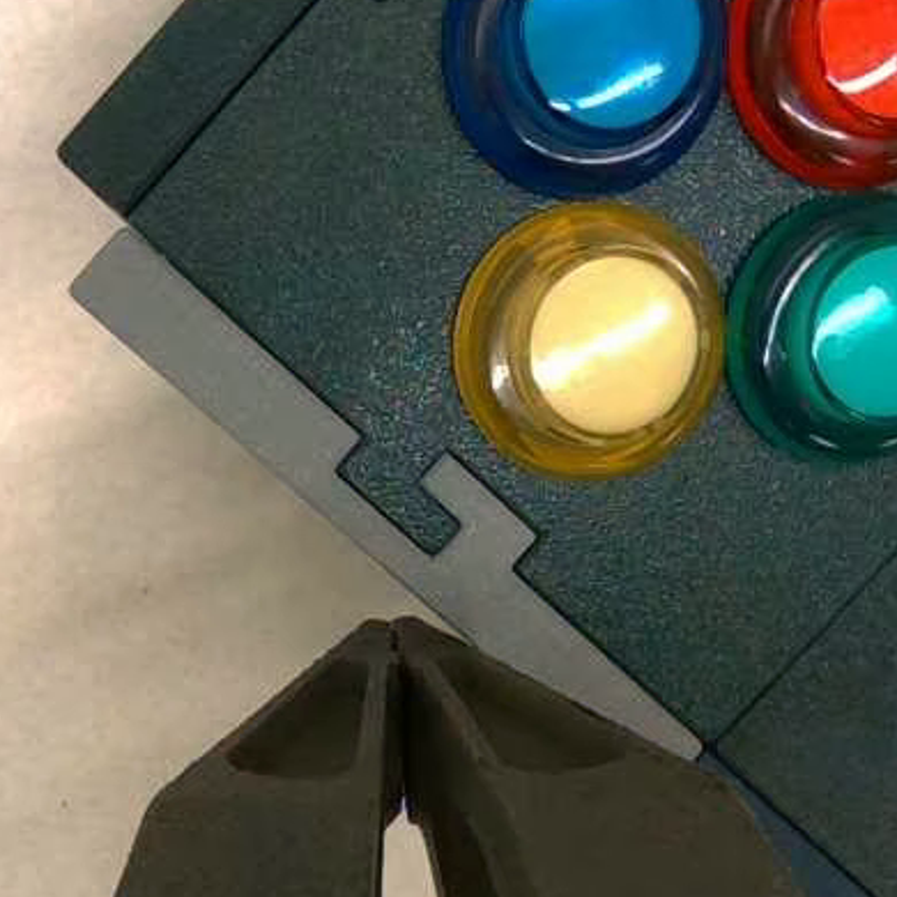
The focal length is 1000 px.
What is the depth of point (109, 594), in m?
0.213
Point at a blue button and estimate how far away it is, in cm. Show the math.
Location: (612, 14)
Edge pixels: (523, 32), (700, 32)
Size in the image = 700 - 523 = 177 px
Physical size ≈ 2.1 cm
Depth = focal length · physical size / size in the image = 1000 · 2.1 / 177 = 11.9 cm
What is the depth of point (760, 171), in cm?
12.3
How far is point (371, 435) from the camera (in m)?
0.126
